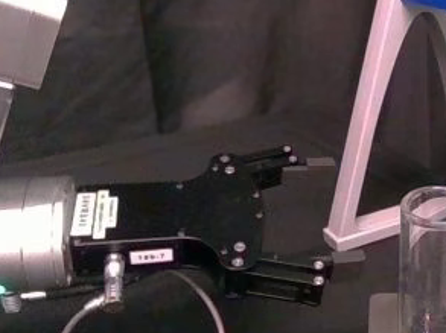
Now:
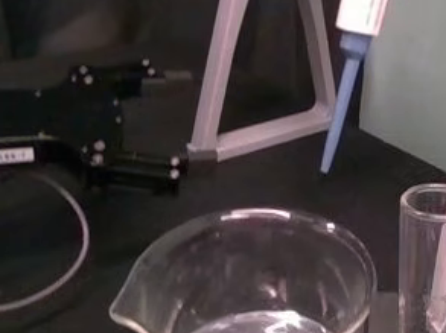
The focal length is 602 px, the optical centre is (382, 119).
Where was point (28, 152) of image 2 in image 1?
[167, 253]
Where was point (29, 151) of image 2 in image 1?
[169, 252]
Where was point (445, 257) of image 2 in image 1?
moved
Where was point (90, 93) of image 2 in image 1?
[231, 185]
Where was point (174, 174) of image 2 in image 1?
[318, 279]
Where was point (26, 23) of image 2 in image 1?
[172, 98]
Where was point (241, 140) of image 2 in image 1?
[381, 224]
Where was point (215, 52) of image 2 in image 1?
[355, 130]
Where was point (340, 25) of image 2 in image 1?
out of view
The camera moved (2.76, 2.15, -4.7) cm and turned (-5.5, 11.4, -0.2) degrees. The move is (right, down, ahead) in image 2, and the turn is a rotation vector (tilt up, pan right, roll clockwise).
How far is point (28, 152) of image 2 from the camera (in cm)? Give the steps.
In image 1: (167, 253)
Lens distortion: small
Without the rotation = (167, 253) rotated by (5.5, -11.4, 0.2) degrees = (24, 202)
Disparity in y = 202 - 152 = 50 px
Pixels from centre = 202 - 119 = 83 px
Depth = (focal length * move down - pixels from centre * move ahead) / disparity = (602 * 2.15 - 83 * (-4.7)) / 50 = (1294.3 - (-390.1)) / 50 = 1684.4 / 50 = 33.7 cm
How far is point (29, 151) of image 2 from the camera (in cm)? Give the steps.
In image 1: (169, 252)
Lens distortion: small
Without the rotation = (169, 252) rotated by (5.5, -11.4, 0.2) degrees = (27, 201)
Disparity in y = 201 - 151 = 50 px
Pixels from centre = 201 - 119 = 82 px
Depth = (focal length * move down - pixels from centre * move ahead) / disparity = (602 * 2.15 - 82 * (-4.7)) / 50 = (1294.3 - (-385.4)) / 50 = 1679.7 / 50 = 33.6 cm
